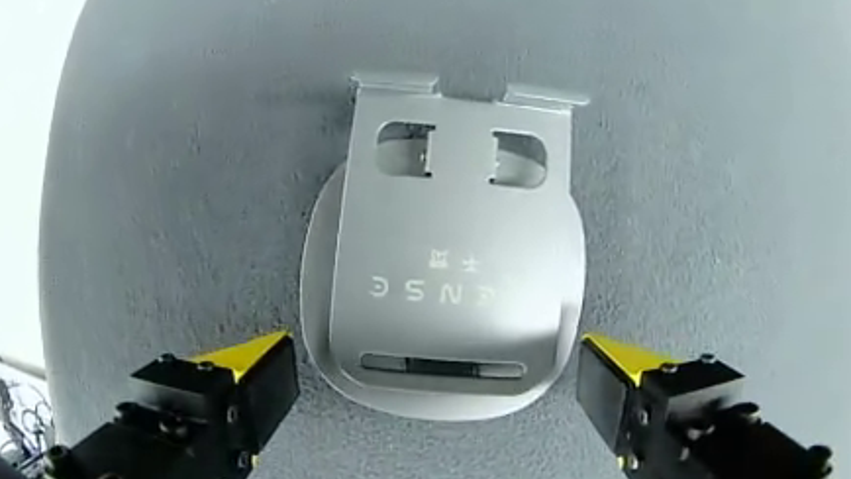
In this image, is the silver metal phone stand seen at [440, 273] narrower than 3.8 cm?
no
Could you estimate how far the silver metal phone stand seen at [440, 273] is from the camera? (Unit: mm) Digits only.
100
